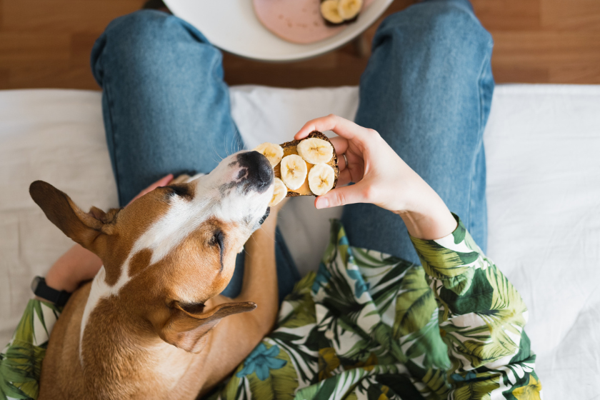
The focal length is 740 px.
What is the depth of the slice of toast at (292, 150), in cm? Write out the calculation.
Endpoints: (273, 168), (338, 168)
Real size ≈ 6.0 cm
Size in pixels = 338 − 273 = 65 px
Distance = focal length × real size / size in pixels = 740 × 6.0 / 65 = 68.3 cm
